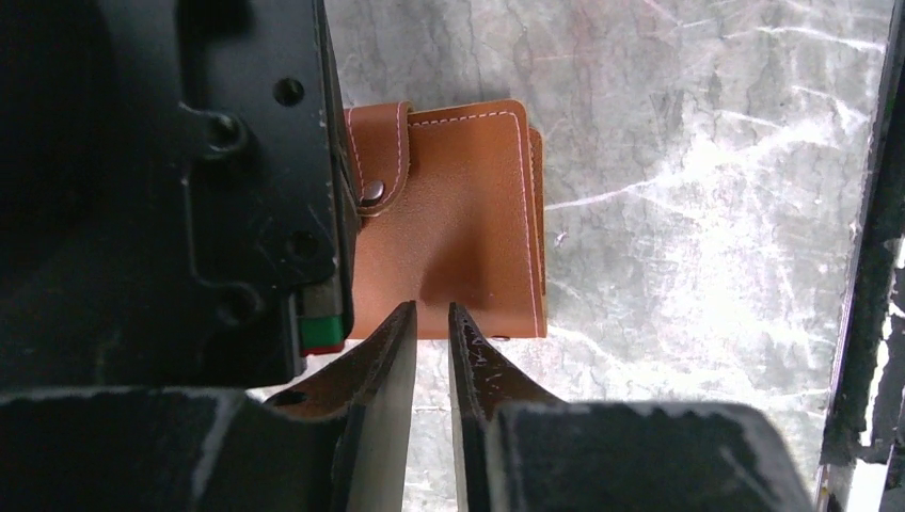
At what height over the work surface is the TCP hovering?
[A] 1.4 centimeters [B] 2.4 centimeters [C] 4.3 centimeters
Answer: B
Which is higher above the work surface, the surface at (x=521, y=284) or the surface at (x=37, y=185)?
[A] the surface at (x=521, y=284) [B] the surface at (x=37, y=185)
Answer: B
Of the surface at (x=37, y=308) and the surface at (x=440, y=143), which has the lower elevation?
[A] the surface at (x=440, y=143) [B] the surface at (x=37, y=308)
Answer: A
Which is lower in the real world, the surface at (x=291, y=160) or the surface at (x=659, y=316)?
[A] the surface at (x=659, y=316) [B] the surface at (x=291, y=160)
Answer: A
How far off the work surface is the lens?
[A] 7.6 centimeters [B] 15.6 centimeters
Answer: B
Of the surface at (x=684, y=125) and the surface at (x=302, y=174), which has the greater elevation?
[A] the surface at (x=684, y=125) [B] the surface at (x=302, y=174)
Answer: B
